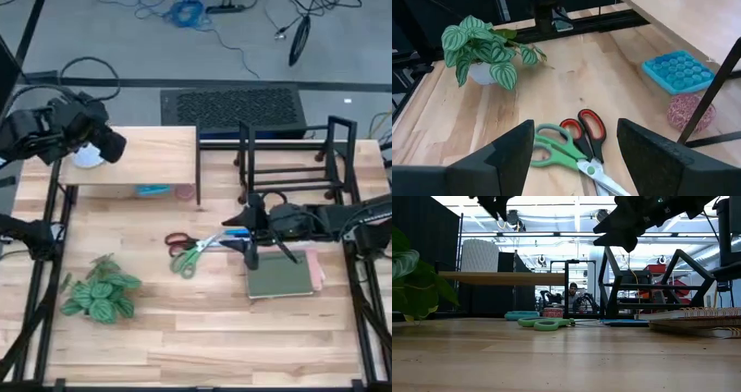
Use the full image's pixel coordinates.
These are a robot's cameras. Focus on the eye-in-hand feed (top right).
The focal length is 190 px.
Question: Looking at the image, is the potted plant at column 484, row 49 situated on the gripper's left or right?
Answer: Left.

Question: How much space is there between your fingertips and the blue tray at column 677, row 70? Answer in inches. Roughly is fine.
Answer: 14 inches.

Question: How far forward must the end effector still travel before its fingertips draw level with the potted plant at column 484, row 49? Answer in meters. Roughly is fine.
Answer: 0.28 meters.

